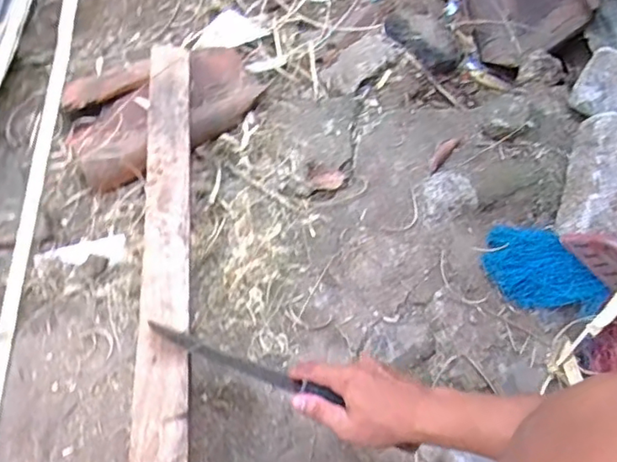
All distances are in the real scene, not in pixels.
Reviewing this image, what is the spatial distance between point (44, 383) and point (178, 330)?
0.560 ft

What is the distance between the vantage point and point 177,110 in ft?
2.700

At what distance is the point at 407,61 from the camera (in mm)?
992

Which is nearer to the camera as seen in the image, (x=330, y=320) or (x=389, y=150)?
(x=330, y=320)

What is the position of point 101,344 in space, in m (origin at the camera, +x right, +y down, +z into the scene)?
(-0.244, 0.134, 0.707)

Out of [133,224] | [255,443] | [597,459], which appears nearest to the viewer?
[597,459]

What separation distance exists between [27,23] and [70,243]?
1.374 feet

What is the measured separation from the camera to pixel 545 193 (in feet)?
2.671

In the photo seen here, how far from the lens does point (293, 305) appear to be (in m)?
0.739

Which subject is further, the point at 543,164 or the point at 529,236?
the point at 543,164

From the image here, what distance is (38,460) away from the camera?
643 mm

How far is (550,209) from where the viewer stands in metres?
0.805

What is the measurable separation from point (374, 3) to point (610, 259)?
24.69 inches

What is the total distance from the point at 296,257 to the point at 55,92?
464 mm

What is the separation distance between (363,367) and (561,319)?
0.307 meters

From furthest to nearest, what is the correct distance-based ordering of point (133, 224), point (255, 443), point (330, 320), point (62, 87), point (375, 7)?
point (375, 7)
point (62, 87)
point (133, 224)
point (330, 320)
point (255, 443)

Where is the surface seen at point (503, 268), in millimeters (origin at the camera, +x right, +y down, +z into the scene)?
(260, 49, 764)

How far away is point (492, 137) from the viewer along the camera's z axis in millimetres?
866

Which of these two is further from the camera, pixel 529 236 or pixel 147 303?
pixel 529 236

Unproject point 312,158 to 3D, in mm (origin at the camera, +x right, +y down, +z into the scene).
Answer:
(7, -107, 852)

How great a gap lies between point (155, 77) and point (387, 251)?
41.9 cm

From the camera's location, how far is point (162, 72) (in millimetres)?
853

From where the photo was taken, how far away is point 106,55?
0.965 meters
